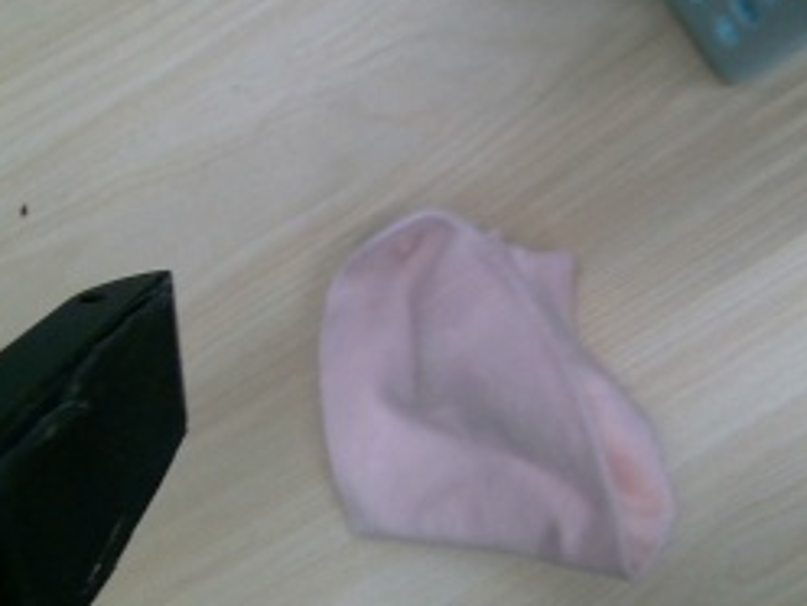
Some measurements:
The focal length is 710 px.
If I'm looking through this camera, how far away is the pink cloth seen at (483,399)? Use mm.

roughly 191mm

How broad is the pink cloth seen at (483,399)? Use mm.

roughly 96mm

